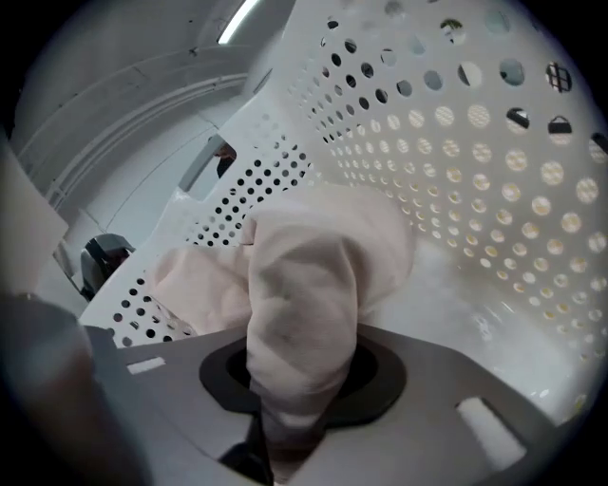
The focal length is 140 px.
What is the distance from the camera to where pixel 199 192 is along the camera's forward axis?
1.759 m

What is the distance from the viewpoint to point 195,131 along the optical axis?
1.661m

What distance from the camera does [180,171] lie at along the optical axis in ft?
5.146
